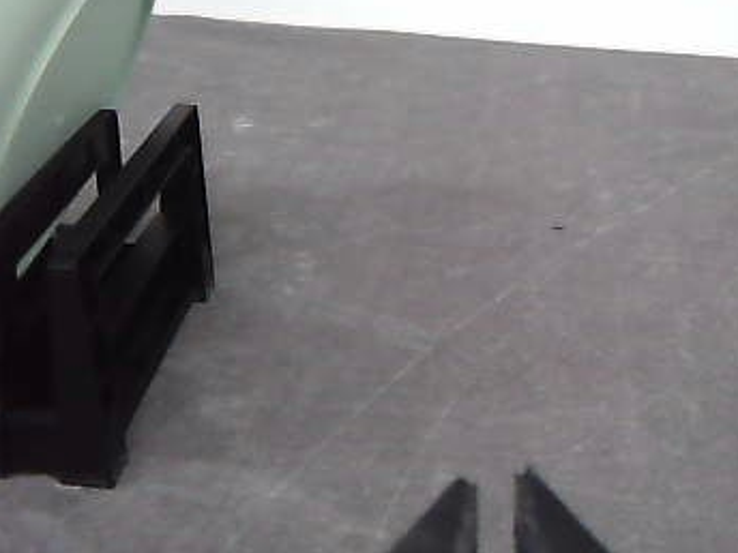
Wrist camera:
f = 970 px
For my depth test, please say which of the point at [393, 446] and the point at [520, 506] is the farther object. point at [393, 446]
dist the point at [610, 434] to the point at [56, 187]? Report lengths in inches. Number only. 7.7
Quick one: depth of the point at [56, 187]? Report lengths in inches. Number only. 12.1
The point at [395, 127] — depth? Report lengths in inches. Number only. 22.2
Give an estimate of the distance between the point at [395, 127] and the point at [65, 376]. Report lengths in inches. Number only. 12.3
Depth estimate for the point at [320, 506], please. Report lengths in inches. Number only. 11.8
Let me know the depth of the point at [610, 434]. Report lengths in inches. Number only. 12.9
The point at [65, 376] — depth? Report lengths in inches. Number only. 11.4
